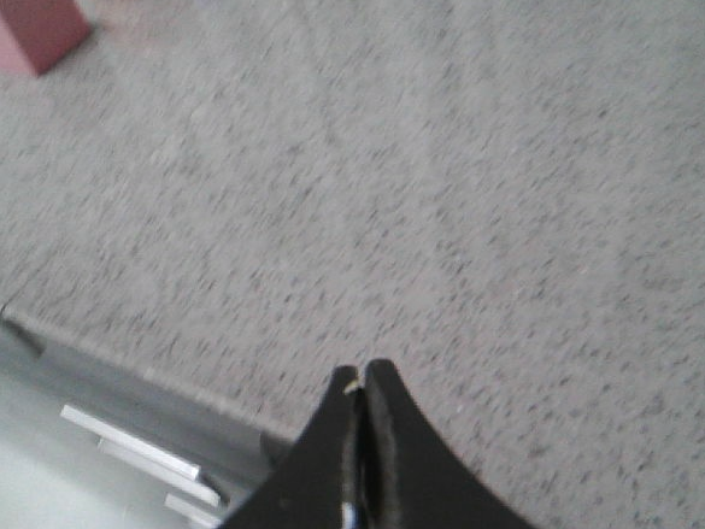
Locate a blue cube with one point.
Not found
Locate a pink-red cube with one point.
28,19
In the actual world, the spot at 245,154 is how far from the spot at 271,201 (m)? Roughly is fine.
0.05 m
